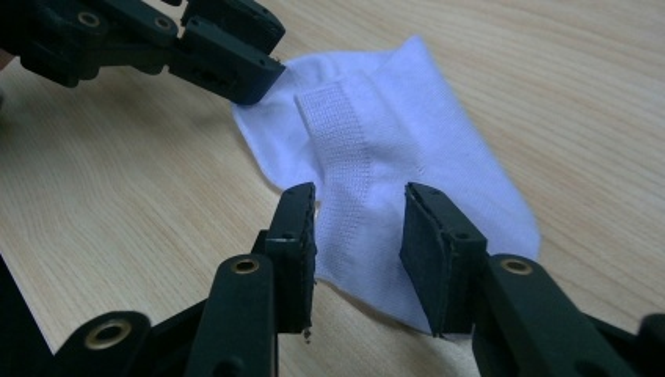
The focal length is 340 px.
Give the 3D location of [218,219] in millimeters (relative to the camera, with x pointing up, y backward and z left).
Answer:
(-12, -134, 45)

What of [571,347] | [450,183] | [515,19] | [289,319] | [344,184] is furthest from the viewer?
[515,19]

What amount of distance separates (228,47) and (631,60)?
174 mm

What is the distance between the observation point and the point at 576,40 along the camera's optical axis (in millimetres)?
160

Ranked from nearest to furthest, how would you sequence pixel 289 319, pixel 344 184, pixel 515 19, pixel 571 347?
pixel 571 347 → pixel 289 319 → pixel 344 184 → pixel 515 19

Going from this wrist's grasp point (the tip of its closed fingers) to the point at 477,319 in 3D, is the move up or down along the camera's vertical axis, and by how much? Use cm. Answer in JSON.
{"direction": "down", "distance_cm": 2.0}

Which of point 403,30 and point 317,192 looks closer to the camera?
point 317,192

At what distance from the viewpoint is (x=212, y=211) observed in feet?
0.448

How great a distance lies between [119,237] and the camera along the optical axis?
13.5cm

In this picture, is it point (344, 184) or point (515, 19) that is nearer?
point (344, 184)

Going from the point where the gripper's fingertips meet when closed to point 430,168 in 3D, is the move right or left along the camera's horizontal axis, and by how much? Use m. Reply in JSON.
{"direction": "right", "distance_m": 0.021}

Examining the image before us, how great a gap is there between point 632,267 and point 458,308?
82 mm

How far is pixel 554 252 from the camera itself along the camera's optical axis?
116 millimetres

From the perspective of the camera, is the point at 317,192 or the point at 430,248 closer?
the point at 430,248

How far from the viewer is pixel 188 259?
12.8 cm

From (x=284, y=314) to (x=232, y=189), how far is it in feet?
0.254

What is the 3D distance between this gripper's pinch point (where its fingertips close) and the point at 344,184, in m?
0.013

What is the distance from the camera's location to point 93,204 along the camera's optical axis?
0.144 metres

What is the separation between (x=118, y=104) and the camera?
0.561ft

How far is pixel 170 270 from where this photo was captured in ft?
0.415

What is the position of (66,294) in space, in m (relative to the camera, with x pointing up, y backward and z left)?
(-0.040, -0.126, 0.099)

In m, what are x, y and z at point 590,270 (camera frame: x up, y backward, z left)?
(-0.027, -0.112, -0.085)

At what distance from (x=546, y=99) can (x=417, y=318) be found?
10.9 centimetres

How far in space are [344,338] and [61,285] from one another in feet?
0.356

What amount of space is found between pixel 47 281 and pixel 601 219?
205 millimetres

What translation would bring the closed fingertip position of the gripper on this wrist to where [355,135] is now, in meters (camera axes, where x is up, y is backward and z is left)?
(0.025, -0.007, 0.001)

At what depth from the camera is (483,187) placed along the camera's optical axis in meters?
0.098
